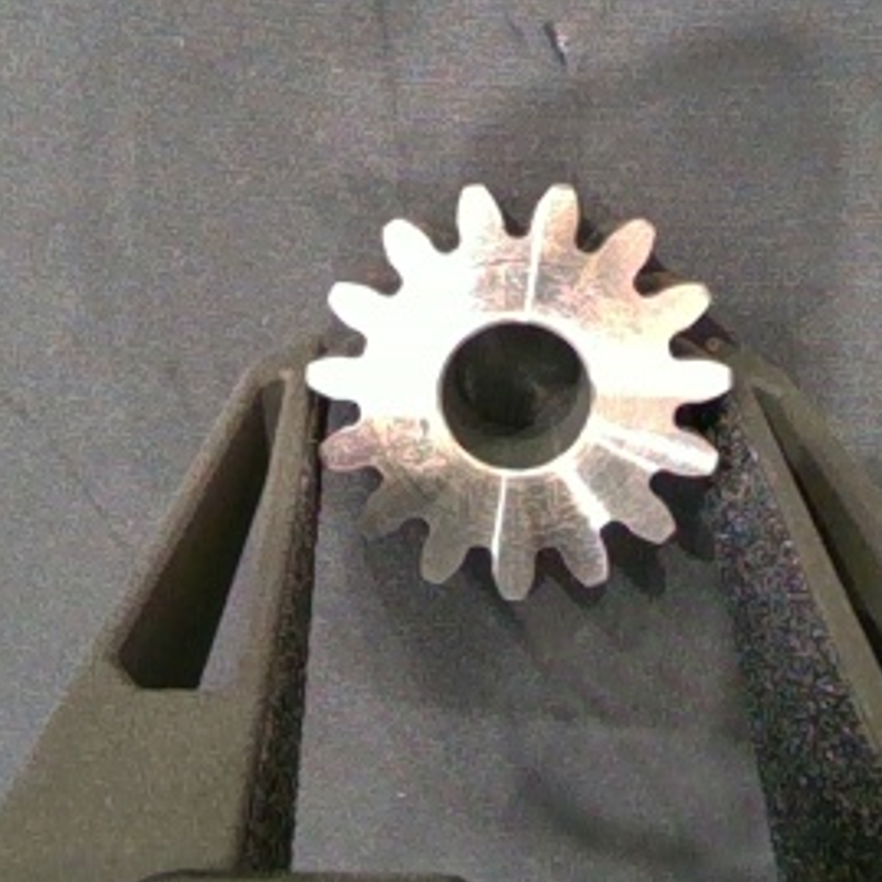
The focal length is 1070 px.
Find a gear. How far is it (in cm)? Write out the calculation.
Pixel: (519, 381)
Endpoints: (484, 188), (549, 546)
Span in pixels = √((549 − 484)² + (546 − 188)²) = 364 px
Physical span ≈ 3.9 cm
Depth = focal length × physical span ÷ span in pixels = 1070 × 3.9 ÷ 364 = 11.5 cm
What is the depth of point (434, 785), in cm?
14.2
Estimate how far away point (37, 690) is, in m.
0.143
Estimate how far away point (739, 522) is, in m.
0.110
